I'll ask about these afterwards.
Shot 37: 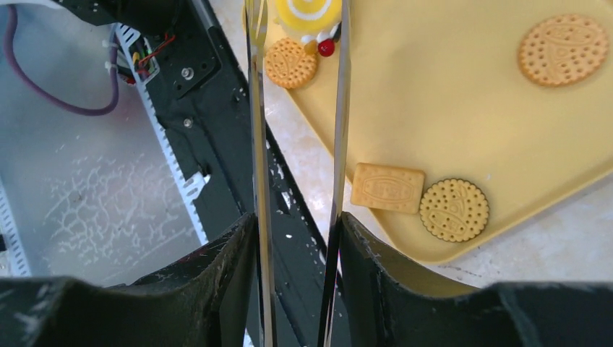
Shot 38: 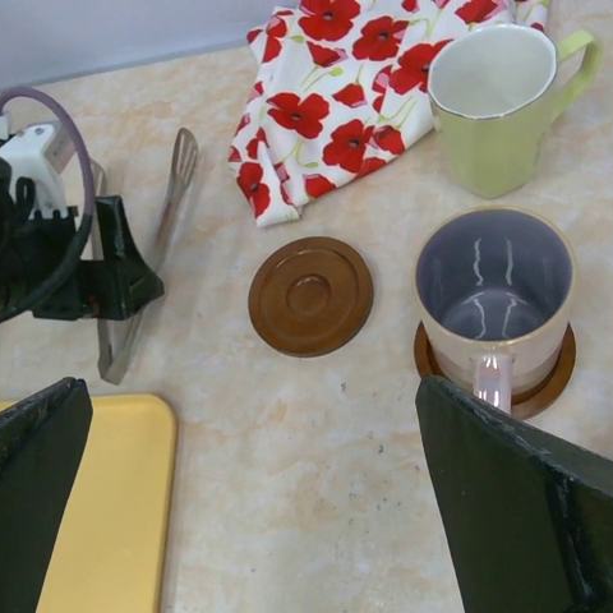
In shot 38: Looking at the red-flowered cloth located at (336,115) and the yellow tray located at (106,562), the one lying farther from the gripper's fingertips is the red-flowered cloth.
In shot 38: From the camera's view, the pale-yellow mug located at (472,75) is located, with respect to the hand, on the right.
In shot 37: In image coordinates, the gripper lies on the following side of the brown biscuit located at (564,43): left.
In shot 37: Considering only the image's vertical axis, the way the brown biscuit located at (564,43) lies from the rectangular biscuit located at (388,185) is up.
